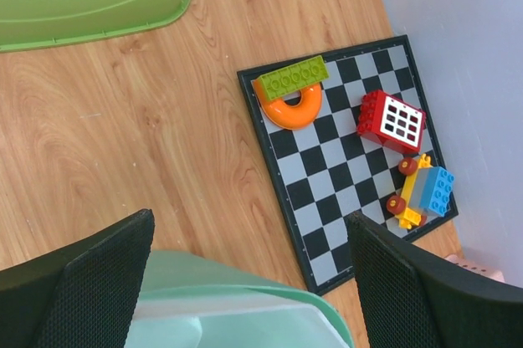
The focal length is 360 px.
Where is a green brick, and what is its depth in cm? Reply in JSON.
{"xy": [285, 80], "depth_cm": 45.3}
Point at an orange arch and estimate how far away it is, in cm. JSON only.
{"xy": [289, 117], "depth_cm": 46.6}
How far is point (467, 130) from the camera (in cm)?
55.9
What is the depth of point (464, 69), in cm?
52.8
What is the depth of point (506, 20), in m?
0.46
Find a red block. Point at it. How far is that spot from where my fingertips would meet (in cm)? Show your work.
Where the fingertips would meet: at (249, 217), depth ≈ 14.9 cm
Red block: at (391, 121), depth ≈ 51.5 cm
Ahead = object depth − fingertip depth = 51.5 − 14.9 = 36.6 cm
Right of the fingertips ≈ 18.9 cm
Down from the fingertips ≈ -8.9 cm
Straight-line distance = √(ahead² + right² + down²) = √(36.6² + 18.9² + (-8.9)²) = 42.1 cm
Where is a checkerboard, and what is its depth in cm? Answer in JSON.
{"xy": [336, 176], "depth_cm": 50.7}
